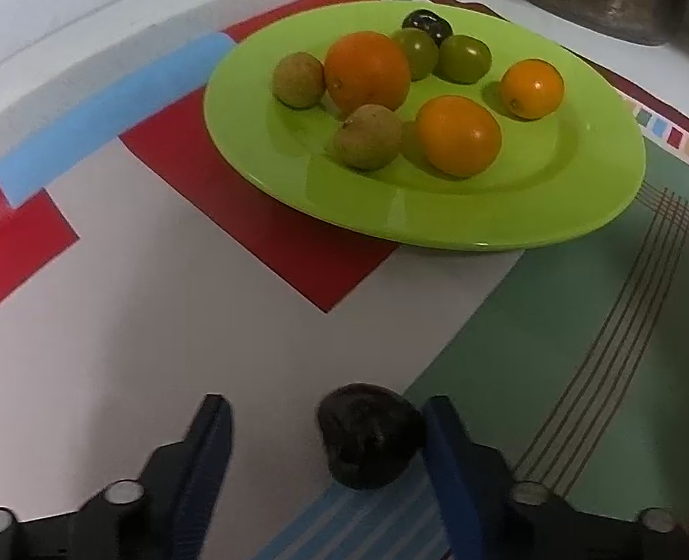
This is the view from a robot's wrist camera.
Question: How far would I have to move to get from the dark fruit at pixel (369, 445) to the point at (400, 64) in a straight line, in inches? No need to be exact.
Answer: Just about 6 in.

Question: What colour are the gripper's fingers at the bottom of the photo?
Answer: The gripper's fingers are black.

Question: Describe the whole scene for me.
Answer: A plate holding several small round items that look like fruit sits on a tabletop with a colourful patterned covering. In the foreground, a gripper has its two fingers on either side of a dark, roundish object.

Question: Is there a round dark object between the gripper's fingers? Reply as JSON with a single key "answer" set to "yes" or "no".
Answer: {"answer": "yes"}

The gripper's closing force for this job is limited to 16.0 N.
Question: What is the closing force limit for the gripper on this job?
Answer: The closing force limit is 16.0 N.

